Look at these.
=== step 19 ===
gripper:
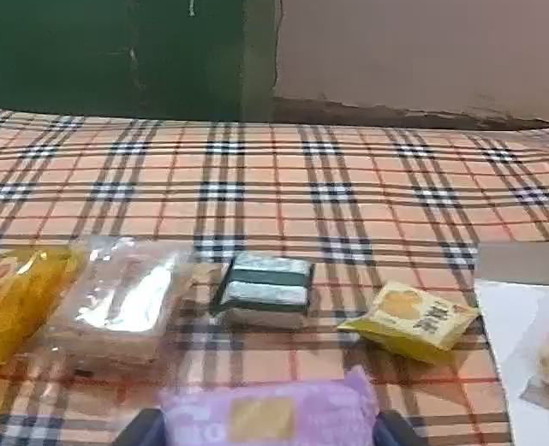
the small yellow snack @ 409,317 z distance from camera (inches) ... 14.9
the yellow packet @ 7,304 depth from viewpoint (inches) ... 13.5
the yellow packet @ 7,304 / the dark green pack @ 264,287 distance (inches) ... 6.2
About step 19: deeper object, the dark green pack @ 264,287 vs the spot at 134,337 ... dark green pack @ 264,287
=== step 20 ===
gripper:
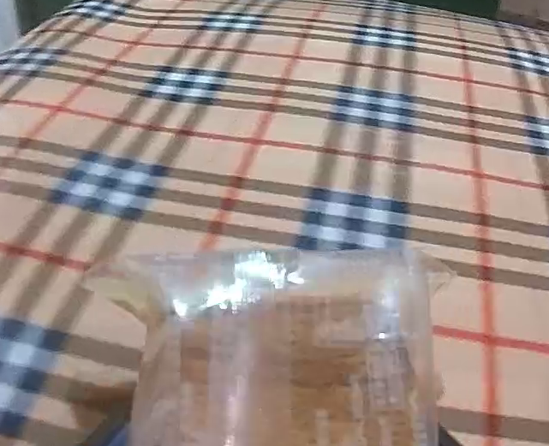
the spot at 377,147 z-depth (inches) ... 11.1
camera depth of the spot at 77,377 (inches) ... 6.8
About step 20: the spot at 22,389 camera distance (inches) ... 6.6
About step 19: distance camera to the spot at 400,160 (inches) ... 25.3
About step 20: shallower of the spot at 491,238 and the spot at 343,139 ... spot at 491,238
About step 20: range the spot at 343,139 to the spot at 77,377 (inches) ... 6.5
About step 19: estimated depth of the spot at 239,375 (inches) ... 14.2
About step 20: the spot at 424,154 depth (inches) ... 11.0
